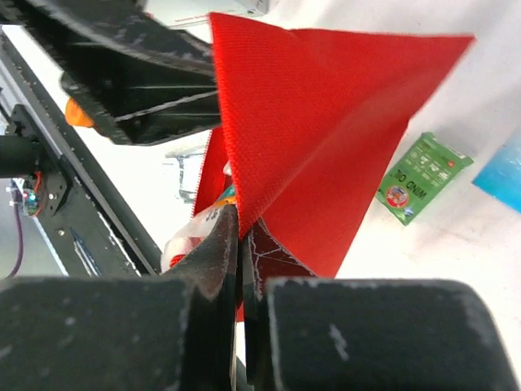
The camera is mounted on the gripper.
If you measured the green sachet with a tape, what would you get along its longest side? Use inches. Return JSON.
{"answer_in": 2.2}
Could you tell me the width of the green sachet? Use inches. Return JSON.
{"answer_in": 1.3}
